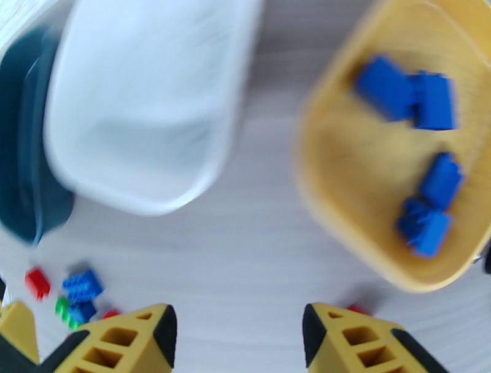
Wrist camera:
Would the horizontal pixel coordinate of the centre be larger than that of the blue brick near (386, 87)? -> no
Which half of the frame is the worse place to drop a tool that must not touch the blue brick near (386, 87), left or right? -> right
